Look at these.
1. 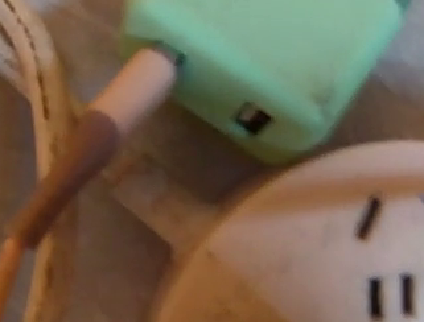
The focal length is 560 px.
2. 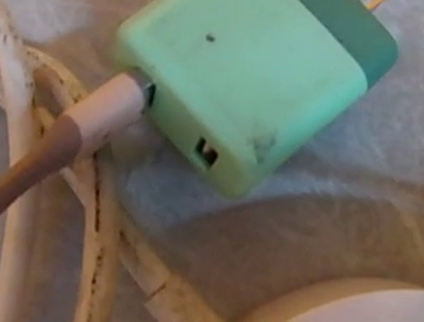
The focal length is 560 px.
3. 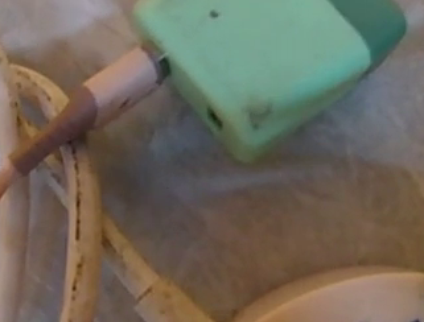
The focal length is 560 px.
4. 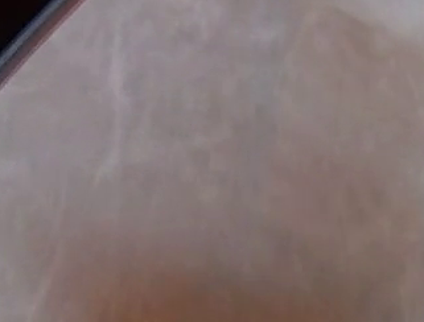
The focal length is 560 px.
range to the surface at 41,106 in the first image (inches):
4
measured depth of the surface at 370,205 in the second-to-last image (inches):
5
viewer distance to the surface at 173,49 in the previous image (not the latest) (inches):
4
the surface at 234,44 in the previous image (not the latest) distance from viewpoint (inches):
4
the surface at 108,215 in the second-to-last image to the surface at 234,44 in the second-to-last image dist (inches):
2
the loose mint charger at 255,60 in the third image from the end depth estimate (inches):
4
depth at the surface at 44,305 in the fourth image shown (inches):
7
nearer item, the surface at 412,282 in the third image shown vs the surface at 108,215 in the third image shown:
surface at 412,282 in the third image shown
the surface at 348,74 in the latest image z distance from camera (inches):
9
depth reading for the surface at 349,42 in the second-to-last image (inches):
4
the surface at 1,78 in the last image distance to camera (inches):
9
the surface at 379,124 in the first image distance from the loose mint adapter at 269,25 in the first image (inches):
2
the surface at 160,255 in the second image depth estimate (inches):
5
